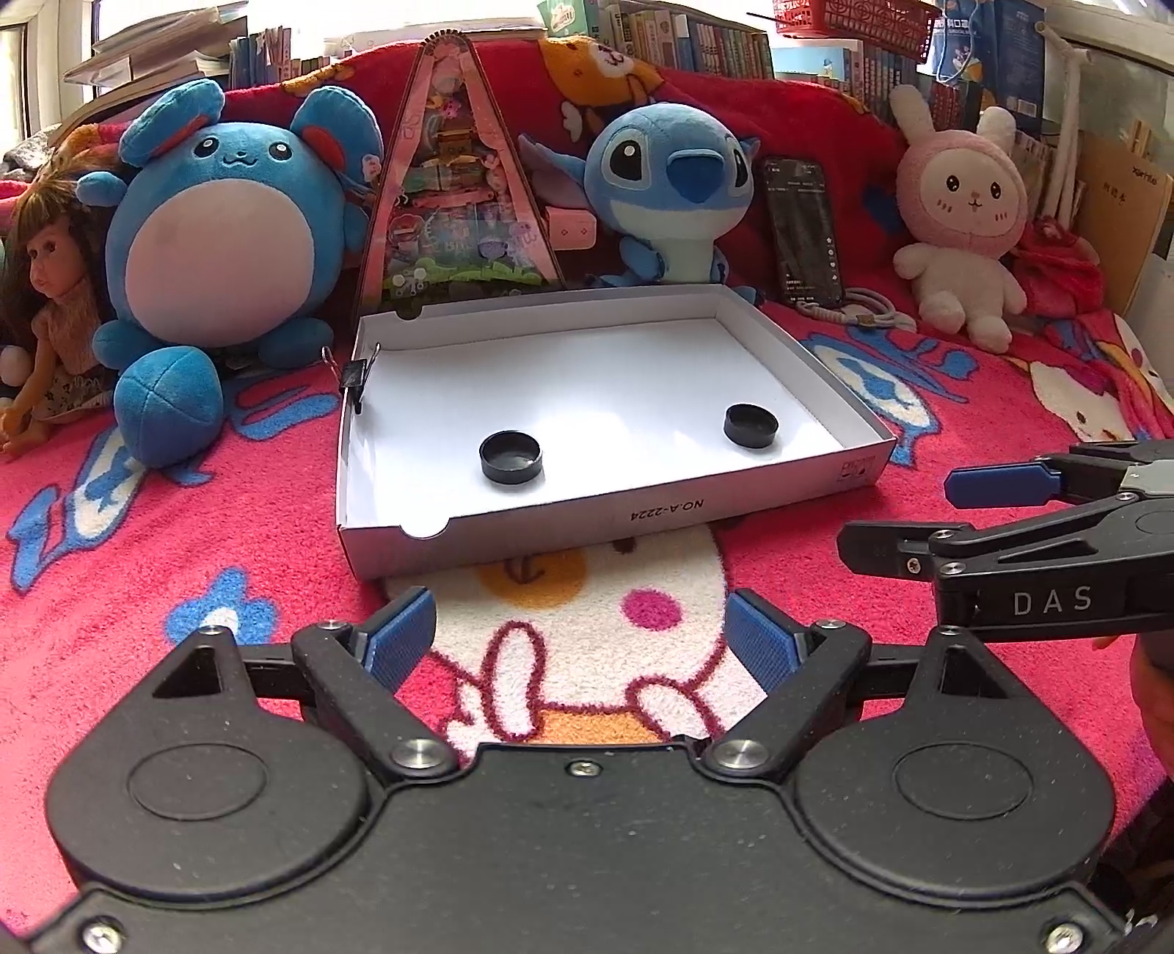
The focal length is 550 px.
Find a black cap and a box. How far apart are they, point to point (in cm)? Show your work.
Black cap: pixel (511, 455), depth ≈ 29.6 cm
Box: pixel (625, 382), depth ≈ 37.3 cm
Offset across the image ≈ 8.5 cm
Depth offset = 37.3 - 29.6 = 7.7 cm
Straight-line distance = √(offset across the image² + depth offset²) = √(8.5² + 7.7²) = 11.5 cm
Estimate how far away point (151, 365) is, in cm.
25.7
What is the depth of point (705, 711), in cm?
19.5
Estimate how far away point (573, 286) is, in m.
0.447
